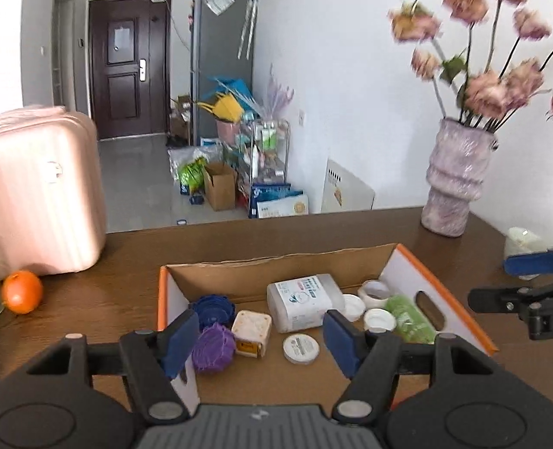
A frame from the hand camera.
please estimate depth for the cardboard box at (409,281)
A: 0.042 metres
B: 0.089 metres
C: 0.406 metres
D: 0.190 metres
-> C: 0.406 metres
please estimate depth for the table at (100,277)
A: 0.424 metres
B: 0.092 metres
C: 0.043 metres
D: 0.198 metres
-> A: 0.424 metres
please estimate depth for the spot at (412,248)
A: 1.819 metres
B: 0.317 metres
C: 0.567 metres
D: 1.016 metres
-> C: 0.567 metres
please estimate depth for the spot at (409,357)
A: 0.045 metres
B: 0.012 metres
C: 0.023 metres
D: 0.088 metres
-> D: 0.088 metres
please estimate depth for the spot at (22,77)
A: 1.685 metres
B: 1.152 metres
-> A: 1.685 metres
